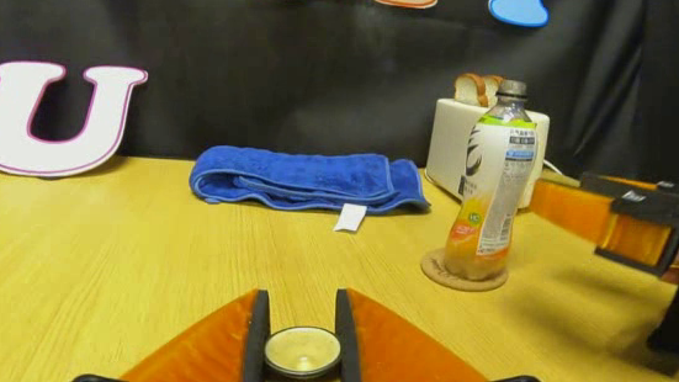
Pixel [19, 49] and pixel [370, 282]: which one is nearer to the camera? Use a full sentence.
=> Weighing pixel [19, 49] against pixel [370, 282] for camera distance, the nearer is pixel [370, 282].
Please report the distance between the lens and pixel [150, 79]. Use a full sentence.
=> Pixel [150, 79] is at a depth of 70.3cm.
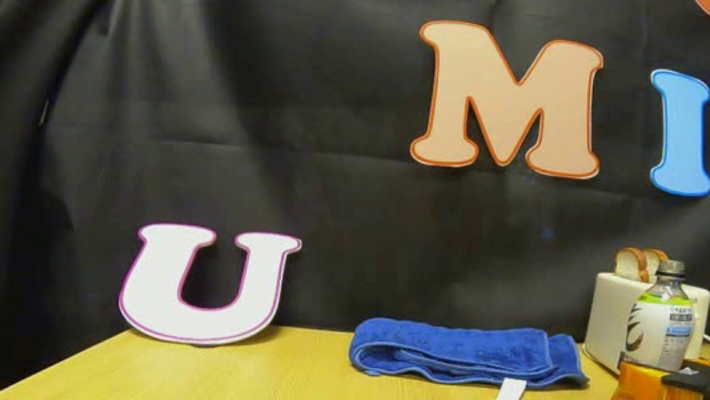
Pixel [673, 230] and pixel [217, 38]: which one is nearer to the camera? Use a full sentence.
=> Weighing pixel [673, 230] against pixel [217, 38] for camera distance, the nearer is pixel [673, 230].
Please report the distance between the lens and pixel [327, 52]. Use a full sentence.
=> Pixel [327, 52] is at a depth of 85.7cm.
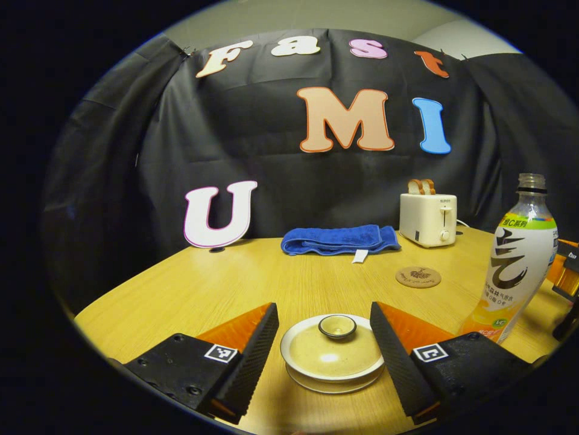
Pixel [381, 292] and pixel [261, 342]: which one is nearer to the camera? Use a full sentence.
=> Weighing pixel [381, 292] against pixel [261, 342] for camera distance, the nearer is pixel [261, 342].
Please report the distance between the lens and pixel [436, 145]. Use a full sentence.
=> Pixel [436, 145] is at a depth of 63.3cm.
